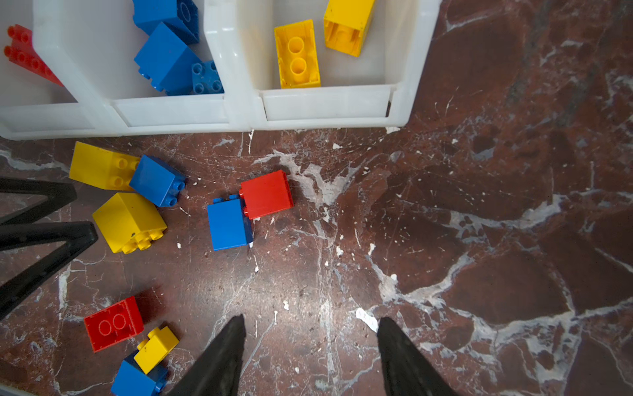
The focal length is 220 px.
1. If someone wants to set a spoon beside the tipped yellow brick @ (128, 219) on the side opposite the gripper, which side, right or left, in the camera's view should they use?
left
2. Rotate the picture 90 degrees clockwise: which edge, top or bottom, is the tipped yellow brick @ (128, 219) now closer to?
top
